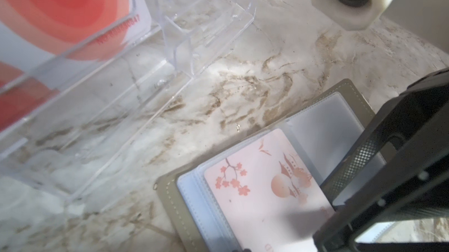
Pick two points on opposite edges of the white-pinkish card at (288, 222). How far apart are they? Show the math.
Physical span ≈ 5.3 cm
Opposite edges: (241, 247), (328, 202)
Apparent span = √((328 - 241)² + (247 - 202)²) = 98 px
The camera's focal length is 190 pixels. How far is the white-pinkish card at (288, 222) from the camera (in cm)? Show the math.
Depth = focal length · physical span / apparent span = 190 · 5.3 / 98 = 10.3 cm
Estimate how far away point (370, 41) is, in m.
0.233
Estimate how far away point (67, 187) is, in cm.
9.0
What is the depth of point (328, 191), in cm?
10.6
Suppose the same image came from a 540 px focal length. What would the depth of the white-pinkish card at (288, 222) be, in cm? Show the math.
Depth = focal length · physical span / apparent span = 540 · 5.3 / 98 = 29.2 cm
